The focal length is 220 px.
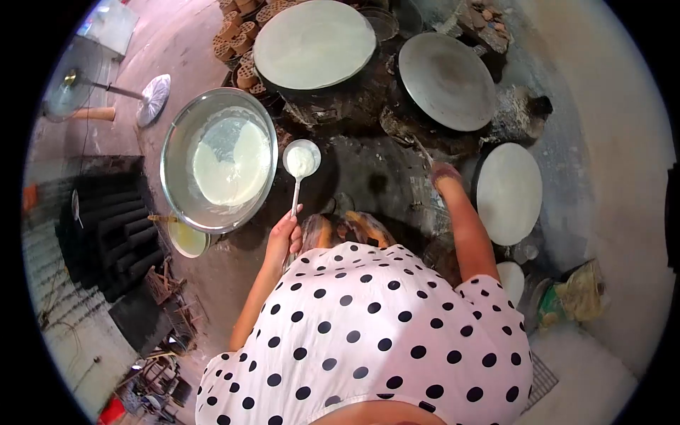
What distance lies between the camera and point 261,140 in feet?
2.626

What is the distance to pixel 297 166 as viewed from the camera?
20.02 inches

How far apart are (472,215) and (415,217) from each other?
102.6cm

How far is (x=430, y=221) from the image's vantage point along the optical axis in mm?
1204

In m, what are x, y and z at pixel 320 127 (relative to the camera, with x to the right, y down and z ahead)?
(-0.190, -0.538, 1.206)

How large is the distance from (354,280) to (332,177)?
117.9 cm

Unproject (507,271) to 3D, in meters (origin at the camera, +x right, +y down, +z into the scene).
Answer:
(0.586, 0.201, 0.646)

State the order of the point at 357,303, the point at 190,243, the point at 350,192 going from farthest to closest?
the point at 350,192 → the point at 190,243 → the point at 357,303

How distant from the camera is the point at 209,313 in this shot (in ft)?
5.275

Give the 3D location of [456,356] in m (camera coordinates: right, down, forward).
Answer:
(0.109, 0.145, 0.174)

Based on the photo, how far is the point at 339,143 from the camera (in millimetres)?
1306

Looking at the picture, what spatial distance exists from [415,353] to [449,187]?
38.5cm

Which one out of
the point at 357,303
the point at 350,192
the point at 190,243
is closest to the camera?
the point at 357,303

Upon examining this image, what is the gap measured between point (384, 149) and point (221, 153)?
3.209 ft

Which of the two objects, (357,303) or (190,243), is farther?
(190,243)

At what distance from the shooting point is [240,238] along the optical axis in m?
1.403

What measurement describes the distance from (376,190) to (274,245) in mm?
1087

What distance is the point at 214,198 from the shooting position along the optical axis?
833 mm

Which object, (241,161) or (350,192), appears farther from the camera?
(350,192)

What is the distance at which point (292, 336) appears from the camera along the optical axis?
22.7cm

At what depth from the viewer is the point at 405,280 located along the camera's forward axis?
285 millimetres

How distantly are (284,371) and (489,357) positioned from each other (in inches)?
8.80
